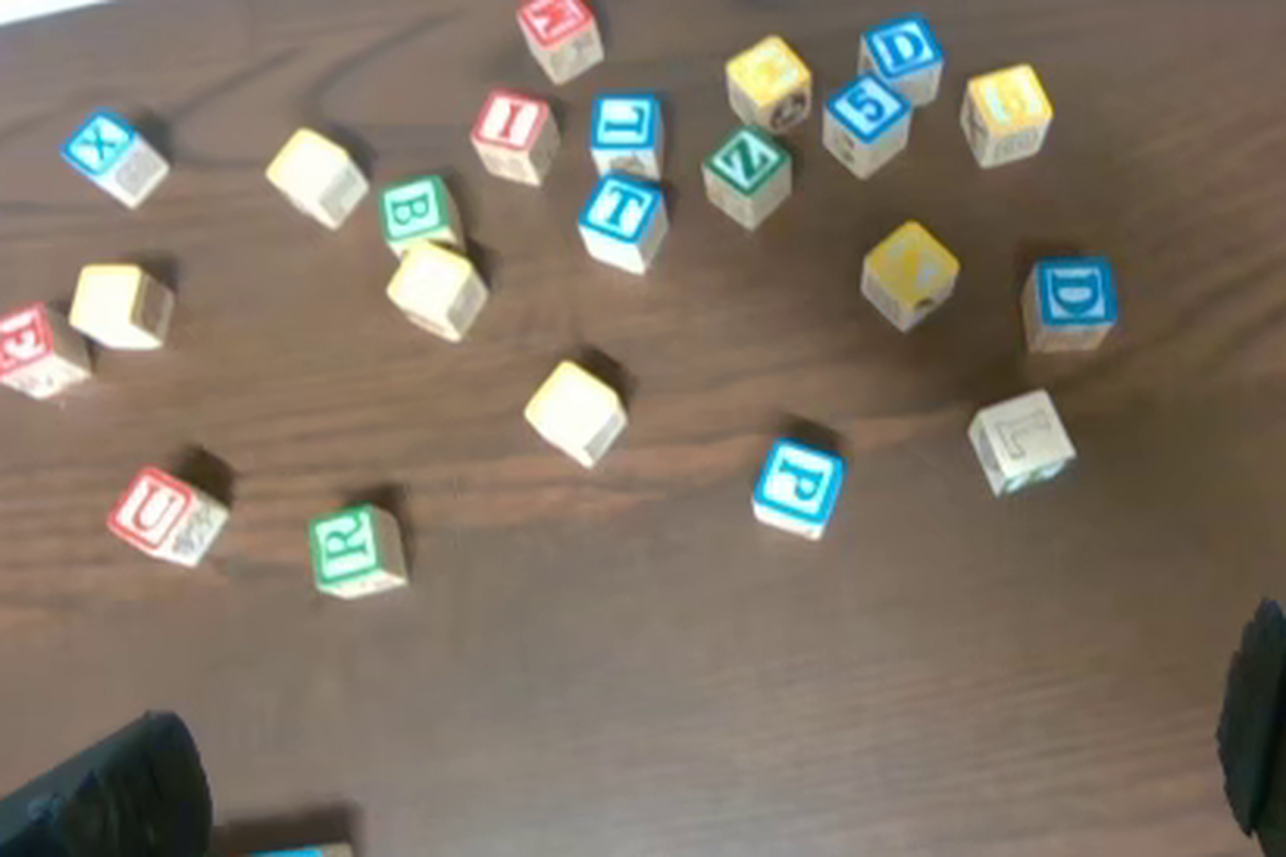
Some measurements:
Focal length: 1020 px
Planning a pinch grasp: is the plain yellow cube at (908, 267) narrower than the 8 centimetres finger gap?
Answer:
yes
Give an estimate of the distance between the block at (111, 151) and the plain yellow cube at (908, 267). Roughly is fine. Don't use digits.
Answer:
forty centimetres
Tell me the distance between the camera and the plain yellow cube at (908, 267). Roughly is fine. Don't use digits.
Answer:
forty-four centimetres
